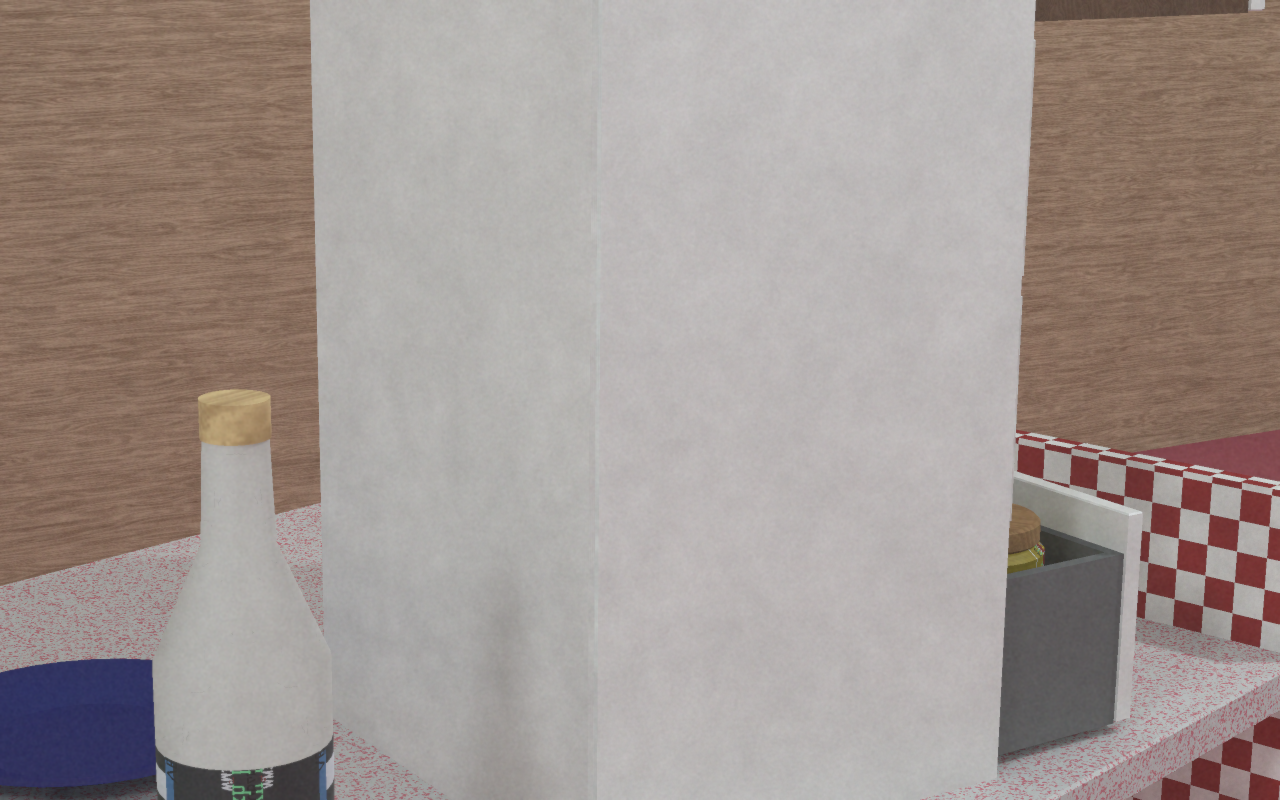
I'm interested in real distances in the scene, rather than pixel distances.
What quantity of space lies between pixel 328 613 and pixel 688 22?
0.483 meters

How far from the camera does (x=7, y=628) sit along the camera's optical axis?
1579 millimetres

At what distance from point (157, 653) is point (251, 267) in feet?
9.942

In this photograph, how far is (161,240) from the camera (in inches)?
151.81

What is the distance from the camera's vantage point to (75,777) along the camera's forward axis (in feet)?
4.317

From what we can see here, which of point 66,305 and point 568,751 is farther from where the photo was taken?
point 66,305

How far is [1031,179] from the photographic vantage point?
4780mm

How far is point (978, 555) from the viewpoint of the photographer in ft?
4.251

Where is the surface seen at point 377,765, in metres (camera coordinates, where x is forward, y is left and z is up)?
(1.349, 0.155, -0.216)

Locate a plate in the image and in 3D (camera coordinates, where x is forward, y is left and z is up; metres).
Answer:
[77, 723], at (1.397, 0.344, -0.198)

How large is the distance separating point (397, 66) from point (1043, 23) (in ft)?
11.947

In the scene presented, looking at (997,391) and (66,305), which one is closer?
(997,391)

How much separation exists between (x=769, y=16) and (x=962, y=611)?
369 millimetres

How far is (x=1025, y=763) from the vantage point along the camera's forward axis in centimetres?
136.2

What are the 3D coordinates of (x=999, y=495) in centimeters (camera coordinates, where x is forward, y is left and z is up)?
(129.6, -20.4, -5.4)

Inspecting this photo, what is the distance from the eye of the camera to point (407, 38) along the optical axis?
1.236 meters

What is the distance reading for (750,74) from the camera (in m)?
1.139

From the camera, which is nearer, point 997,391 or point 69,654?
point 997,391
